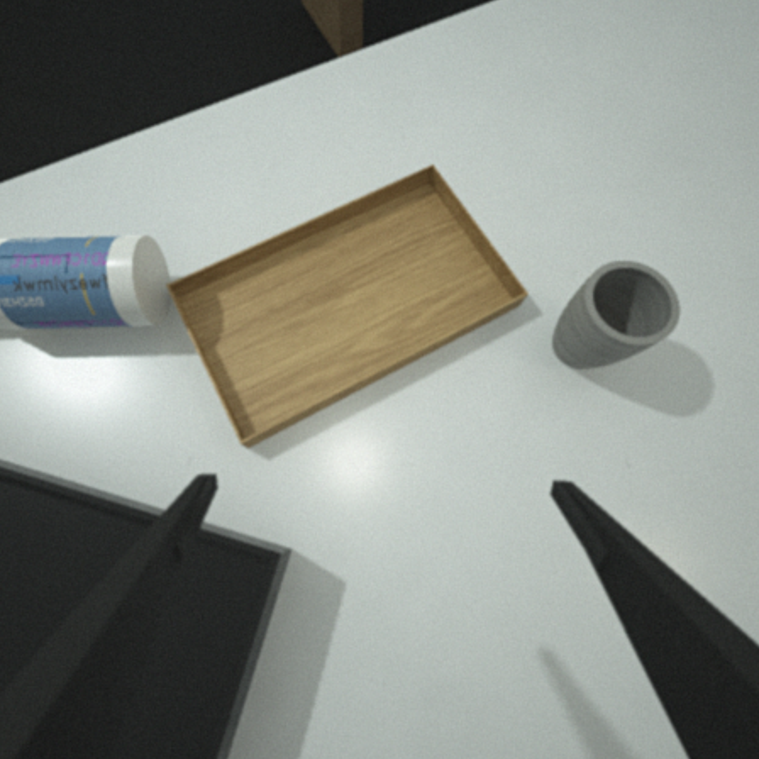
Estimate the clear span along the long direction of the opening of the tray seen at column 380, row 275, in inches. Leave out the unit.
8.4
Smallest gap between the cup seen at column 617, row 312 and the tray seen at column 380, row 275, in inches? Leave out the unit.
1.0
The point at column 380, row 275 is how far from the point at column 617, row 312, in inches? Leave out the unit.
6.4
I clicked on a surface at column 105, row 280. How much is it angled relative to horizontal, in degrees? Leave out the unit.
28
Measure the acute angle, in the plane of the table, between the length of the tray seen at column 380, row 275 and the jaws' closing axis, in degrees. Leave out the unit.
30
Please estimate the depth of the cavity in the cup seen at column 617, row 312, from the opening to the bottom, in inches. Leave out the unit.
2.5
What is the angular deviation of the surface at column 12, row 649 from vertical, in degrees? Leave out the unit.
90
